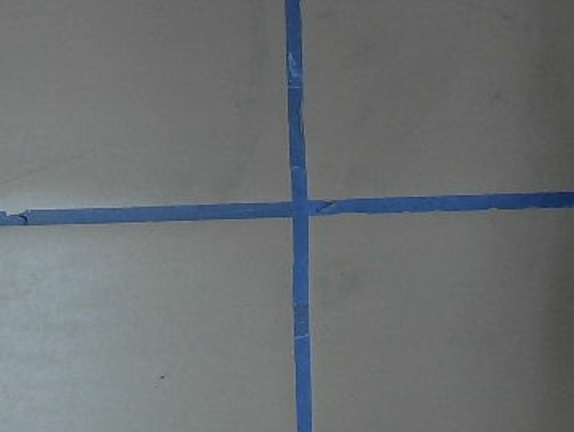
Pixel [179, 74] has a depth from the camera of 46 cm.
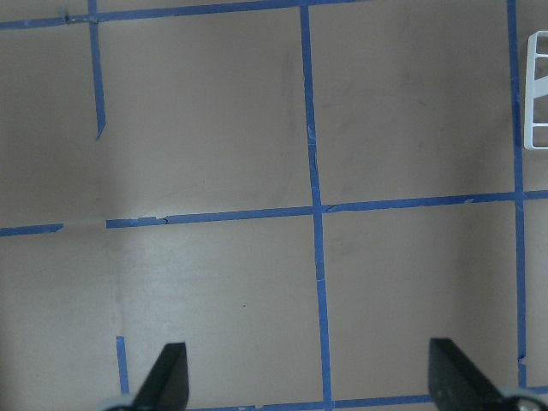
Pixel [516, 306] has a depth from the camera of 47 cm.
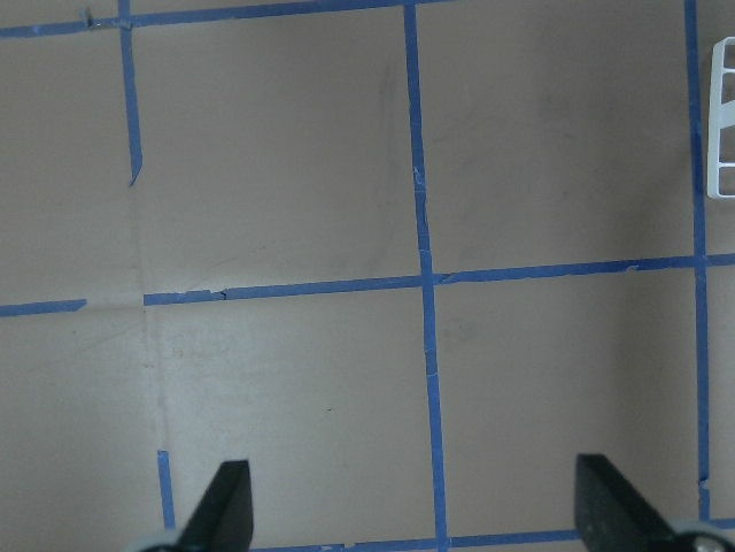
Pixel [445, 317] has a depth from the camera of 47 cm.
